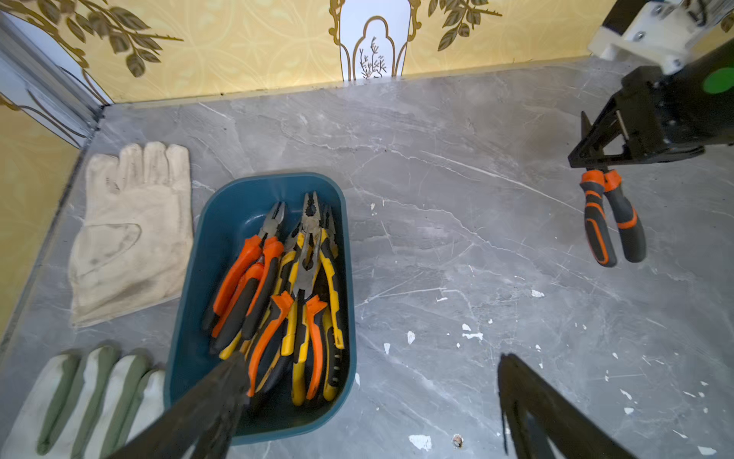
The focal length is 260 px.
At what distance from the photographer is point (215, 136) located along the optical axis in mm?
427

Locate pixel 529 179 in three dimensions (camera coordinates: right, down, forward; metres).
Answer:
(0.244, -0.060, 0.391)

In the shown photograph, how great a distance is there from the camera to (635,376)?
278 millimetres

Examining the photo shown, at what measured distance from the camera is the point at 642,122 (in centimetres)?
18.9

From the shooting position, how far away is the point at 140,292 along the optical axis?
307 mm

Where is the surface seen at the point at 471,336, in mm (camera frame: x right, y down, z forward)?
(118, 123, 295)

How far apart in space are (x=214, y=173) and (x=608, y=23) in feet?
1.582

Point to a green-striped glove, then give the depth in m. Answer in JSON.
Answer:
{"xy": [79, 397], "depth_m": 0.261}

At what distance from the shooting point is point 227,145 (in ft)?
1.372

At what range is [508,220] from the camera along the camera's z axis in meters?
0.360

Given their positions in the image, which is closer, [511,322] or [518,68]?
[511,322]

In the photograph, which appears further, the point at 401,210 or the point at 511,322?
the point at 401,210

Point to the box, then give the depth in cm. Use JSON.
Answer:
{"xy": [186, 318], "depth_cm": 24.5}

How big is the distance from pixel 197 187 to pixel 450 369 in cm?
41.1

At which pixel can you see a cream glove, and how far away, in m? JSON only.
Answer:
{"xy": [127, 230], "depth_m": 0.338}

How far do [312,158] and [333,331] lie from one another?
9.93 inches

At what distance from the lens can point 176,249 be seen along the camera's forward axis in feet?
1.091

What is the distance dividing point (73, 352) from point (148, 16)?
434mm

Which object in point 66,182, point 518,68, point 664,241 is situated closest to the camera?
point 664,241

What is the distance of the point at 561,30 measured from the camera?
51.1cm
